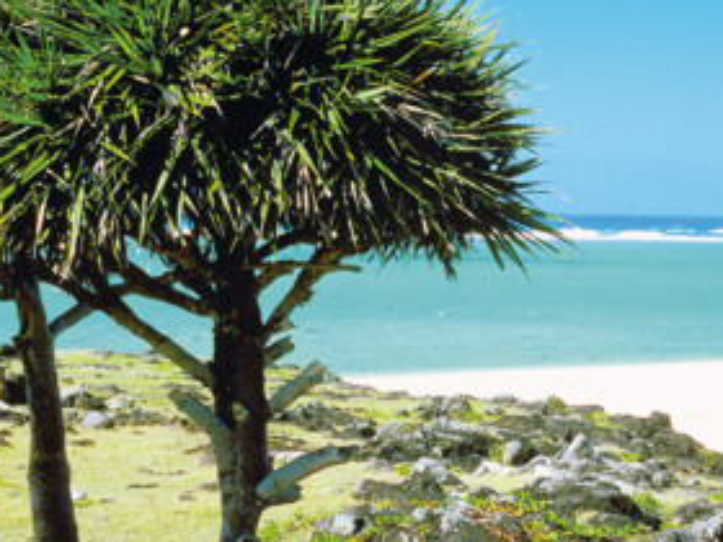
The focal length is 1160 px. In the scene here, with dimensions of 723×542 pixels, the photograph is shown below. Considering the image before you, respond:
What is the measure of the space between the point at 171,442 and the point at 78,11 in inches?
943

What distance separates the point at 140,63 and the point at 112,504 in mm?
16581

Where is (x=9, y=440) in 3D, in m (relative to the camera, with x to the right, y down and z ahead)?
(-9.34, 4.50, 31.36)

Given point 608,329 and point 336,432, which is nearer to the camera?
point 336,432

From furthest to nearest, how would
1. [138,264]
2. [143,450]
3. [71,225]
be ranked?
[143,450] > [138,264] > [71,225]

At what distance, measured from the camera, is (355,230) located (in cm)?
854

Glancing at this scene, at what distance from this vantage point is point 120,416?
34.1 m

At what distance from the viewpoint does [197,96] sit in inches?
320

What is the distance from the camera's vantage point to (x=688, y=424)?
40.5 metres

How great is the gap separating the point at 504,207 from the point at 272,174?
83.6 inches

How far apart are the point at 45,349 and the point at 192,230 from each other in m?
3.52

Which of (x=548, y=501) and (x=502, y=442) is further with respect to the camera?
(x=502, y=442)

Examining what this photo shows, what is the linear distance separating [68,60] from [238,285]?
7.58 ft

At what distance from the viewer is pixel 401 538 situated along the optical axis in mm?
18740

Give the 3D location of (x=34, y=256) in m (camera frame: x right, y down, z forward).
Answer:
(-2.41, -0.10, 8.72)

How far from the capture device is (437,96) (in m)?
8.65

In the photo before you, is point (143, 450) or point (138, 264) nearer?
point (138, 264)

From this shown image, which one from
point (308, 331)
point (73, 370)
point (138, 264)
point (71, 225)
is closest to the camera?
point (71, 225)

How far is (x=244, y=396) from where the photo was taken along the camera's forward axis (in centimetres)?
999

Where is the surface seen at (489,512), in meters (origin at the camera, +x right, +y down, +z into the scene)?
(2.15, 4.04, 19.31)

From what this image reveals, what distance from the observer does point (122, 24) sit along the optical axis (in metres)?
8.29

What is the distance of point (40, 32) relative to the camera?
857 centimetres

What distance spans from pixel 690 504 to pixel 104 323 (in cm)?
6288
